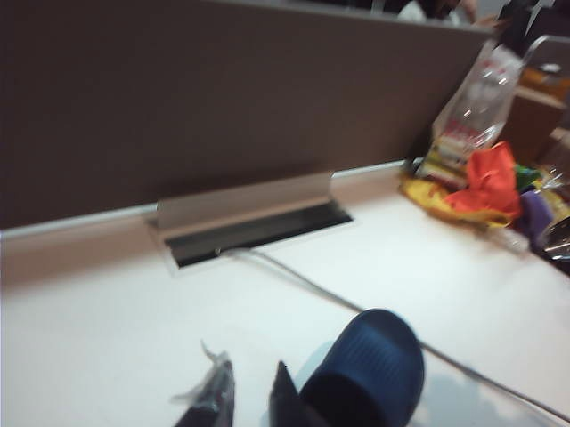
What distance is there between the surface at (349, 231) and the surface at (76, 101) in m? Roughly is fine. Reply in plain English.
Measured in 3D, the distance from the surface at (349, 231) to the surface at (76, 101) is 0.50 m.
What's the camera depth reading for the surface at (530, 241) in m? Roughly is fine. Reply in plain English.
The distance between the camera and the surface at (530, 241) comes out to 0.86 m.
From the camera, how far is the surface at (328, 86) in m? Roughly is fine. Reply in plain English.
The depth of the surface at (328, 86) is 0.71 m.
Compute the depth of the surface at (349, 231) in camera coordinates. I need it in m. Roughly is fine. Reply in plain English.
The distance between the lens and the surface at (349, 231) is 0.79 m.
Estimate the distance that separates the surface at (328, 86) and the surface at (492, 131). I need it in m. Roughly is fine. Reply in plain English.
The vector from the surface at (328, 86) to the surface at (492, 131) has a length of 0.44 m.
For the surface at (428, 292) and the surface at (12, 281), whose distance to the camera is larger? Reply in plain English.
Out of the surface at (428, 292) and the surface at (12, 281), the one further from the camera is the surface at (428, 292).
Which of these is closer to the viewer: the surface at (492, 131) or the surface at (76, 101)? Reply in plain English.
Of the surface at (492, 131) and the surface at (76, 101), the one in front from the camera's view is the surface at (76, 101).
